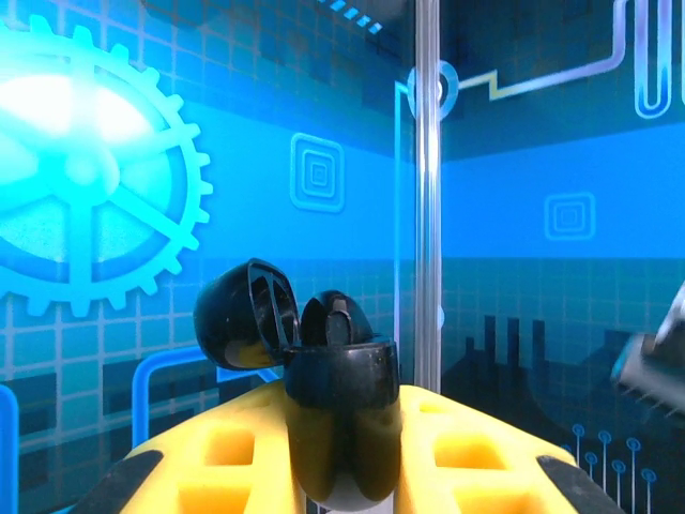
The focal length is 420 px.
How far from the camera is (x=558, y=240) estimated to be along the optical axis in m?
0.686

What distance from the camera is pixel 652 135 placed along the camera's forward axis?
0.599 meters

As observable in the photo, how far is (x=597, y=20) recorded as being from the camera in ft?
2.123

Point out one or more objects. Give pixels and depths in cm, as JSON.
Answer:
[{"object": "black case", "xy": [340, 411], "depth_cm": 6.3}]

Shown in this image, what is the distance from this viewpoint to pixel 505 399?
2.444 feet

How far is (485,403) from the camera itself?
770 mm

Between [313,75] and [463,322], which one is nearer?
[313,75]

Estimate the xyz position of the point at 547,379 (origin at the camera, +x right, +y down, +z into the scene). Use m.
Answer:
(0.345, 0.207, 0.696)

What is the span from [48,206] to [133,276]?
105mm

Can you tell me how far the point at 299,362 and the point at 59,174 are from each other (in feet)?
1.453

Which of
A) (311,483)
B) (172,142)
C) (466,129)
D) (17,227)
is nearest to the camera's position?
(311,483)

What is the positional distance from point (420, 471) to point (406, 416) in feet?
0.053

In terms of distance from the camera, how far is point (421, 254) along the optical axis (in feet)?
2.729

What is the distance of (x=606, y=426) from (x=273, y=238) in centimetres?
58.4

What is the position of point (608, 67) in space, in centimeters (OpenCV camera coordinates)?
(41.1, -29.1, 63.6)

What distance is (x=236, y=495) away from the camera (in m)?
0.054

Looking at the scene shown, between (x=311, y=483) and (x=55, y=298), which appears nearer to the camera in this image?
(x=311, y=483)

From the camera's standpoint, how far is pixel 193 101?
50.4 centimetres
